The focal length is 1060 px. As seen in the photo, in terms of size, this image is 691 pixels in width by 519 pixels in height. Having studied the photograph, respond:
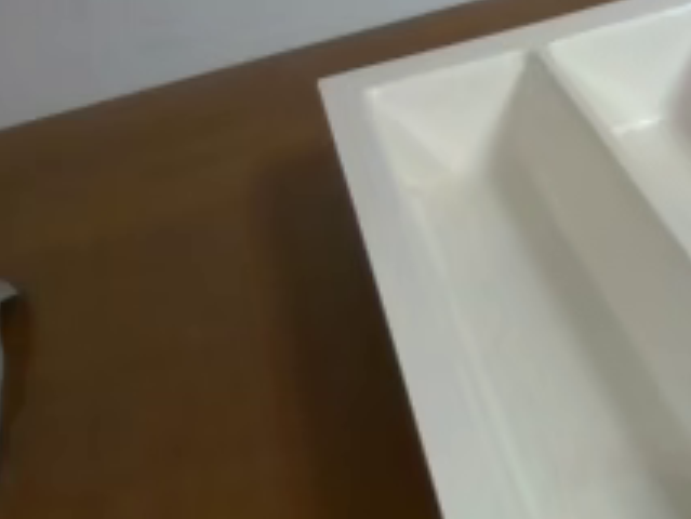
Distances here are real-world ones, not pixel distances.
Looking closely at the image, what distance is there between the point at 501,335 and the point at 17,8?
364mm

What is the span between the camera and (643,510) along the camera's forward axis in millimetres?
297

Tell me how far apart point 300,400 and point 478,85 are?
0.16 m

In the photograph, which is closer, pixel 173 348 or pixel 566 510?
pixel 566 510

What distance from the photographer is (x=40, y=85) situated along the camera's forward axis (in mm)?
618

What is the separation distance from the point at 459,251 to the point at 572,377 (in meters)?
0.09

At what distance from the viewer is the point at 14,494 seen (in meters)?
0.36

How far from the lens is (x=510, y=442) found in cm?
33.0

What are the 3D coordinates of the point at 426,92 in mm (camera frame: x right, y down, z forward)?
(34, -69, 444)

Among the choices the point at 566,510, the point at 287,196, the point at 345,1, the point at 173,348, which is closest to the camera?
the point at 566,510

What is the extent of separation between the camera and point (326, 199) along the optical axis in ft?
1.56

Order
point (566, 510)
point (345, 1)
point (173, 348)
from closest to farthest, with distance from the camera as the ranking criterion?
point (566, 510) < point (173, 348) < point (345, 1)

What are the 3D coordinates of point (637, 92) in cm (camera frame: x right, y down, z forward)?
(12.6, -7.2, 45.5)

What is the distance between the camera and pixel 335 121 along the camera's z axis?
0.43 m

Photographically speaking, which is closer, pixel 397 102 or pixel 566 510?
pixel 566 510

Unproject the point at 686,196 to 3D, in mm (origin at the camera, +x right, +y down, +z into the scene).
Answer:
(133, -24, 412)

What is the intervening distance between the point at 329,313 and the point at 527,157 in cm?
11.0

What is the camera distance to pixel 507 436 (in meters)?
0.33

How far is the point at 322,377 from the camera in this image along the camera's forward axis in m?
0.38

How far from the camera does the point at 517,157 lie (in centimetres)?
44.6

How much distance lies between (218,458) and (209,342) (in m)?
0.07

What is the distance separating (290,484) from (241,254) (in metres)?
0.14

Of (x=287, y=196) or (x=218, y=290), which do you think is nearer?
(x=218, y=290)
